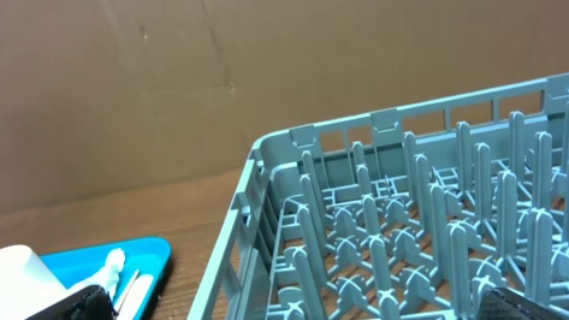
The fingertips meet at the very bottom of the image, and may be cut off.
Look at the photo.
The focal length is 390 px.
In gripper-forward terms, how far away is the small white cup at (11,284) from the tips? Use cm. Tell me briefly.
20.3cm or so.

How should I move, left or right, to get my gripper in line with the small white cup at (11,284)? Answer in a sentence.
The answer is left.

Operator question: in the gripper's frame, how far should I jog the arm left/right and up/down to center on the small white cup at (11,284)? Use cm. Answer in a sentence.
The gripper should go 26.1cm left and 17.6cm down.

